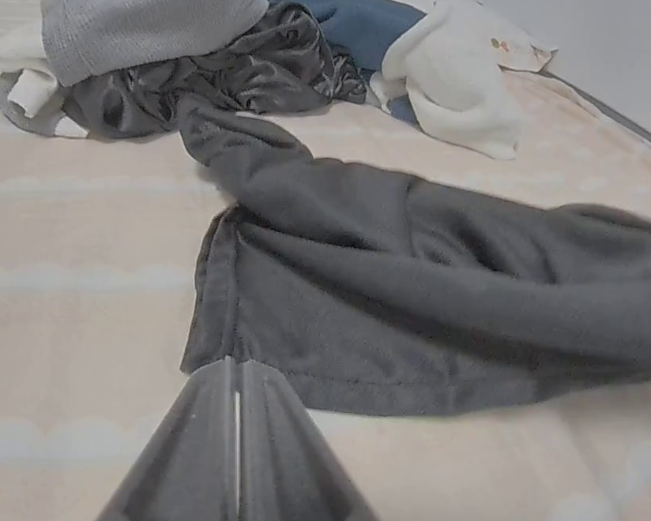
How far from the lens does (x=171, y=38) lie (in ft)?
0.79

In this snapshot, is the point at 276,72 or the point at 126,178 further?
the point at 276,72

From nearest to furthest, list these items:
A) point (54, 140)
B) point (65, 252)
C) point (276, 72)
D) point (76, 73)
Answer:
1. point (65, 252)
2. point (76, 73)
3. point (54, 140)
4. point (276, 72)

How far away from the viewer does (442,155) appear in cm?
36.5

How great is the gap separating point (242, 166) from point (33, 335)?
0.13m

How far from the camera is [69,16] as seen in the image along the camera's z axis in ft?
0.63

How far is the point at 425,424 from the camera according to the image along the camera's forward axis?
169 millimetres

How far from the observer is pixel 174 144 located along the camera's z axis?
0.27 m

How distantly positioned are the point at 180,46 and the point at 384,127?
8.26 inches

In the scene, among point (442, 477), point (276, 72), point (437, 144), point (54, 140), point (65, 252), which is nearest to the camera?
point (442, 477)

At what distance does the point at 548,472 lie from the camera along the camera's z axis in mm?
163

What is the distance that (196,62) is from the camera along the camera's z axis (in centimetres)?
28.6

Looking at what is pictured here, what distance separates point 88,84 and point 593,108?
2.326 ft

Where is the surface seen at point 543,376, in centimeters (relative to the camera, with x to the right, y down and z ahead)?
(9.7, 5.4, 18.0)

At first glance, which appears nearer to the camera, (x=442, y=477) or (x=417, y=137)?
(x=442, y=477)

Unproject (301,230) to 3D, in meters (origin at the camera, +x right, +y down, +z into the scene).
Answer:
(-0.011, -0.014, 0.193)

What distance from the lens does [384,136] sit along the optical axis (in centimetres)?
37.0

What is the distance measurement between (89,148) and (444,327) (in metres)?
0.24

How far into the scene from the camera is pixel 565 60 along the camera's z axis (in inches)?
25.53

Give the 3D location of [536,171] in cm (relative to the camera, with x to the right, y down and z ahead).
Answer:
(21.0, -7.8, 38.9)

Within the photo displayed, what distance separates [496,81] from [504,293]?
280mm

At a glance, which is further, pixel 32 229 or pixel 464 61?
pixel 464 61

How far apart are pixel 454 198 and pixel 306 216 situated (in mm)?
72
